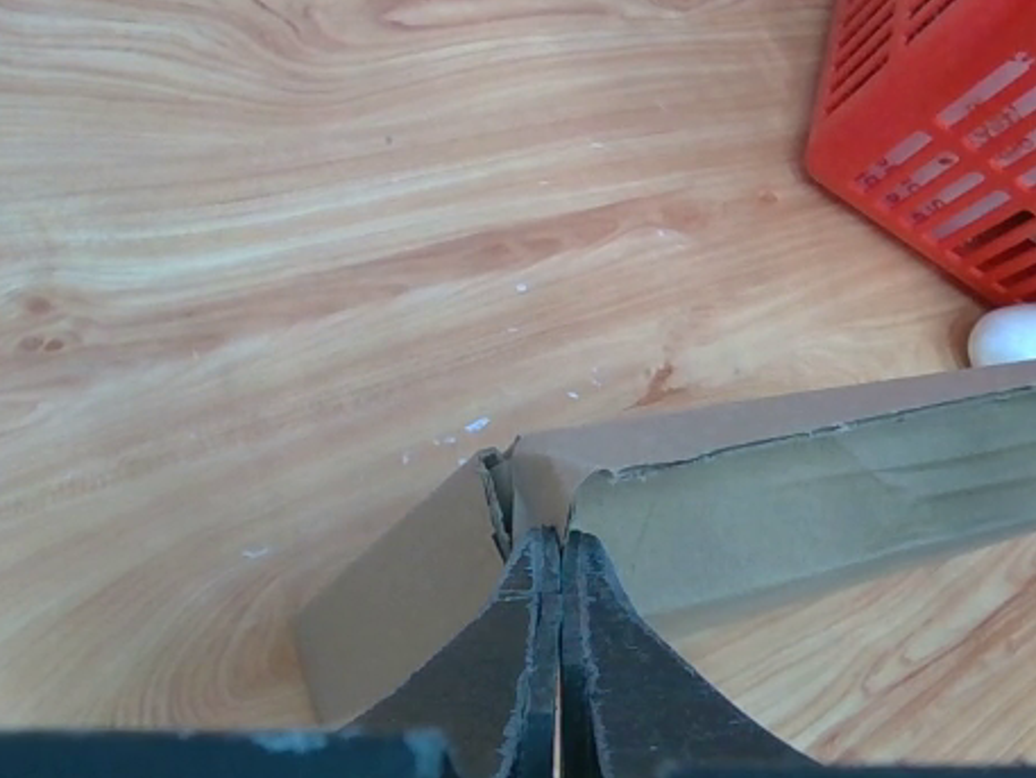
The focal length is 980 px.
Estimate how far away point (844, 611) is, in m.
0.357
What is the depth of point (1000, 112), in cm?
35.3
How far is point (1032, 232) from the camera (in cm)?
39.4
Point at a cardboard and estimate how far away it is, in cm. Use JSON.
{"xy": [753, 502], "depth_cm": 17.6}
